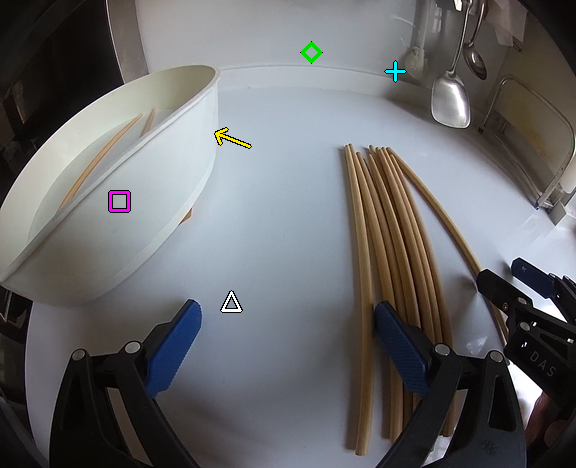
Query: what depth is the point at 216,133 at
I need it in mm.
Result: 157 mm
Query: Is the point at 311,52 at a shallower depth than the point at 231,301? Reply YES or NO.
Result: NO
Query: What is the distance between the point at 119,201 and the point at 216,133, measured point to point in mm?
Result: 107 mm
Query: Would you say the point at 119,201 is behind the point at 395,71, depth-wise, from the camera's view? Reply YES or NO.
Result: NO
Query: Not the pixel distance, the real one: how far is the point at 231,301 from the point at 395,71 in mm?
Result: 426 mm
